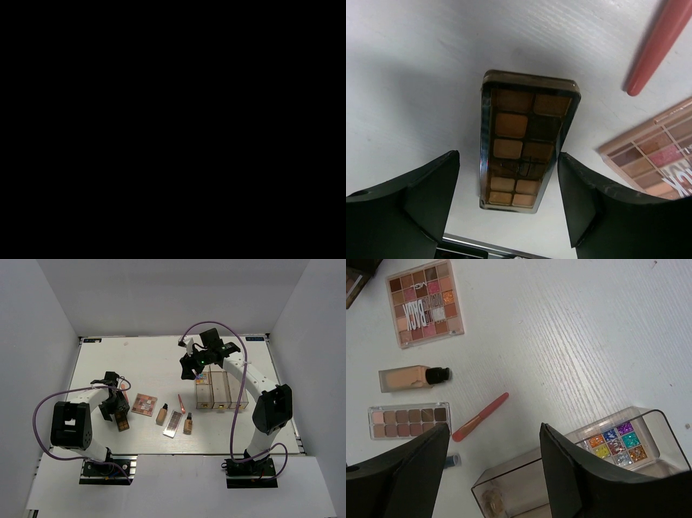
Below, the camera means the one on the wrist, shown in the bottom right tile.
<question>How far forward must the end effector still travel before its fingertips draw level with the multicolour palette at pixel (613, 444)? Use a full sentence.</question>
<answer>For the fingertips to be even with the multicolour palette at pixel (613, 444), the arm must advance 6.6 cm.</answer>
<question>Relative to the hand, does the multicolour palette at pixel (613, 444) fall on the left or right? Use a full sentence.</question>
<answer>Relative to the gripper, the multicolour palette at pixel (613, 444) is on the right.</answer>
